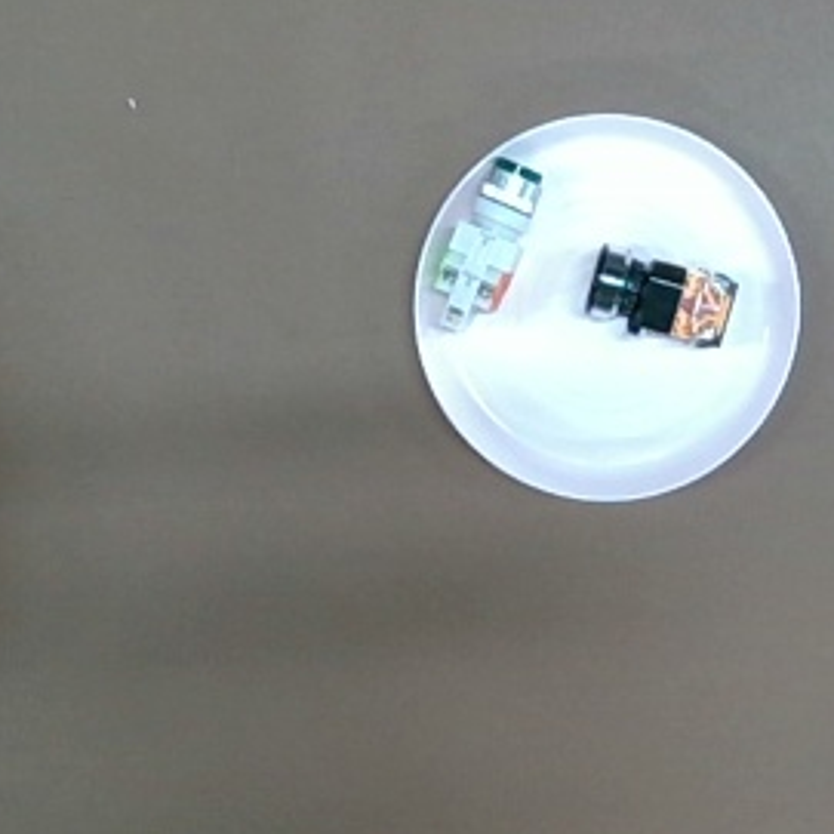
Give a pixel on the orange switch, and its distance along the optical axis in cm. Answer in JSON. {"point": [657, 296], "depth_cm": 56}
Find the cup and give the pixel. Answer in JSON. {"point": null}
